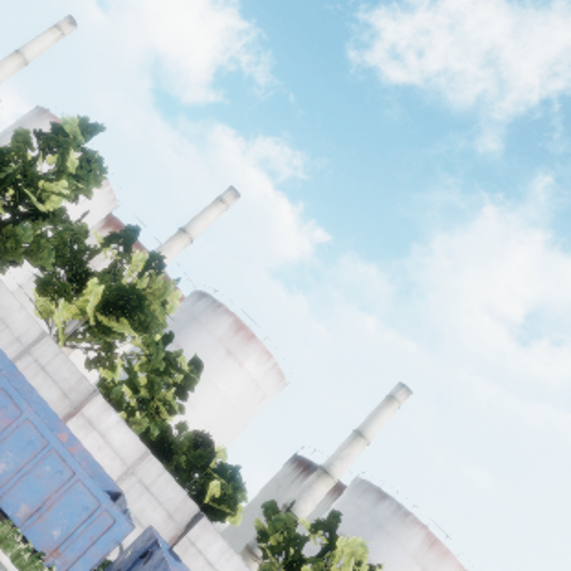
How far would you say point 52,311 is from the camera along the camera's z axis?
86.9ft

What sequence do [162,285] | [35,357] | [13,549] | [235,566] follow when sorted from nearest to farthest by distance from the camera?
[13,549], [35,357], [235,566], [162,285]

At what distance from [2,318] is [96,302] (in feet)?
12.7

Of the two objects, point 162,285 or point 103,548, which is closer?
point 103,548

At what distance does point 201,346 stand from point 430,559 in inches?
1061

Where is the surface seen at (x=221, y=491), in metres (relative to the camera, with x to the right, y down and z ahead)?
(-3.13, 8.97, 26.83)

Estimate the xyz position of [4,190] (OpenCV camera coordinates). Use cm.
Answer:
(-1177, -398, 2250)

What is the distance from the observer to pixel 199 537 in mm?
21818

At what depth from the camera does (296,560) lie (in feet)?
90.5

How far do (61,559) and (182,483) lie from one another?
14103mm

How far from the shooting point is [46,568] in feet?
44.4

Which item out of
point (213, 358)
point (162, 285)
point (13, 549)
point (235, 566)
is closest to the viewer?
point (13, 549)

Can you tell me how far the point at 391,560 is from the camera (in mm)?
56388

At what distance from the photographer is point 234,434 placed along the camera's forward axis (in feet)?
182

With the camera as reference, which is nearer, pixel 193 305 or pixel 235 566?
pixel 235 566

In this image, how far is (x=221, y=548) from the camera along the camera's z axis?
72.2 ft

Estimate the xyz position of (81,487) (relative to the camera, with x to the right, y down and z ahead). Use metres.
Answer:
(-5.18, 5.01, 14.45)

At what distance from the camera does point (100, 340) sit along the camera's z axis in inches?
927

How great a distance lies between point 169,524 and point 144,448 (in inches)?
109

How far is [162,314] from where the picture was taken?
2611 cm

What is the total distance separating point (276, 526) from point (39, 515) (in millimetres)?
15295

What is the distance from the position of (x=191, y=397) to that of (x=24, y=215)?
31132 mm
